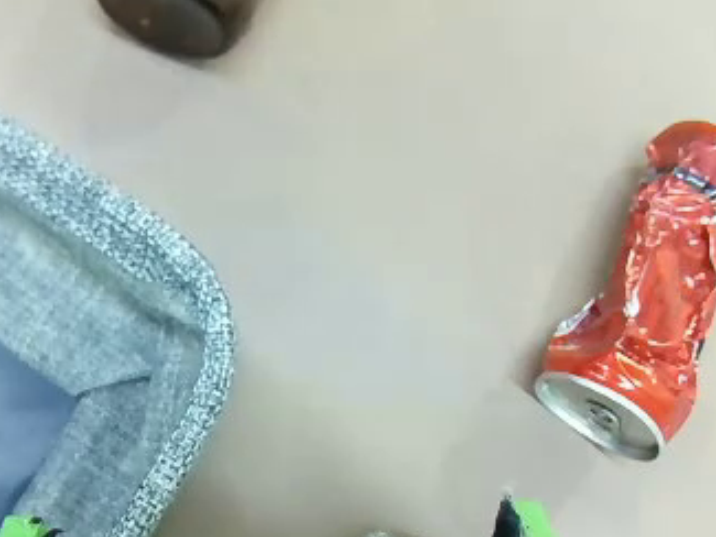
the depth at the crushed red can? Give it in cm. Roughly is fine. It may not be in the frame, in which case answer 'missing'.
=> 27 cm.
How far does point (76, 75) lie from the point of view of this shot? Give it in cm. Roughly is fine.
=> 26 cm.
